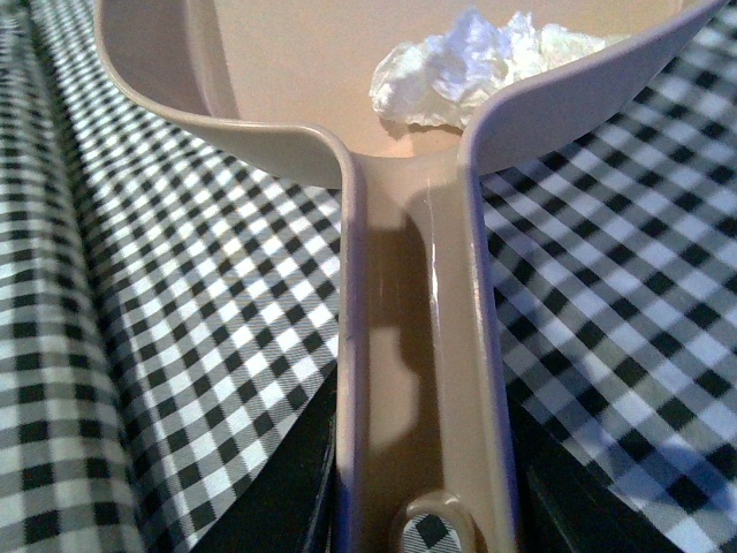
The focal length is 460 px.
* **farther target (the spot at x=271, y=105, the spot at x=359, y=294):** the spot at x=271, y=105
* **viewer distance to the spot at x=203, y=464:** 0.219 m
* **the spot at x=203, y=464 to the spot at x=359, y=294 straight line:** 0.170 m
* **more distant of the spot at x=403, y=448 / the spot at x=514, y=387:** the spot at x=514, y=387
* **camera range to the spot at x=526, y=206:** 0.238 m
